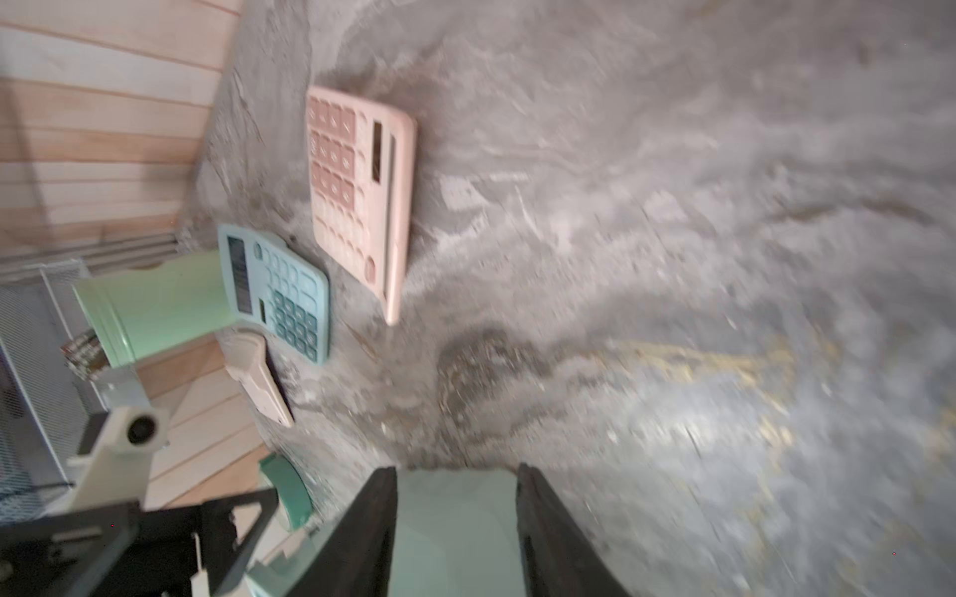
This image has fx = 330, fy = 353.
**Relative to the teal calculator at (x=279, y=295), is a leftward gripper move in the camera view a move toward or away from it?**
Toward

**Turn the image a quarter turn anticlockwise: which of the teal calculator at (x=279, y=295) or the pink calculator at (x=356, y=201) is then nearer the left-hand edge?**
The pink calculator

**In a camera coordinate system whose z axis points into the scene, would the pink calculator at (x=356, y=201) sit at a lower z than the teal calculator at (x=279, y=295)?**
Yes

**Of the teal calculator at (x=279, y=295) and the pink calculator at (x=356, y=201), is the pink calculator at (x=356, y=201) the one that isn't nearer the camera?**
No

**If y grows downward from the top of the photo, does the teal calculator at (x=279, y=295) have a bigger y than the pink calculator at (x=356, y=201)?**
Yes

